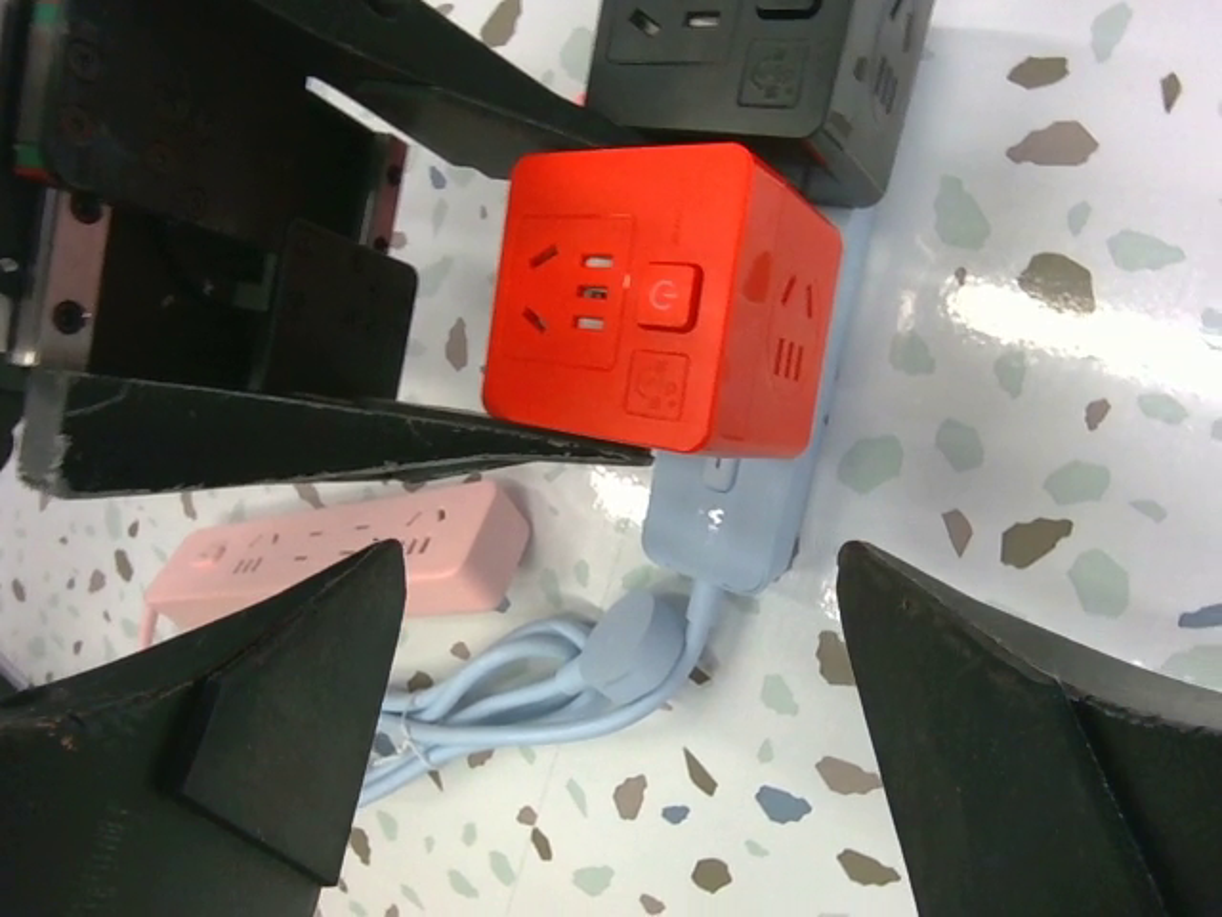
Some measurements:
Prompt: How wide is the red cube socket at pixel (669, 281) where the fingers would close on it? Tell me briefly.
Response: It measures about 7.7 centimetres.

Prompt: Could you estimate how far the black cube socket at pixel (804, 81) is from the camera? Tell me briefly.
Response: Roughly 14.8 centimetres.

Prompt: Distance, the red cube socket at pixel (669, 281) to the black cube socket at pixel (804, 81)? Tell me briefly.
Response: Close to 4.9 centimetres.

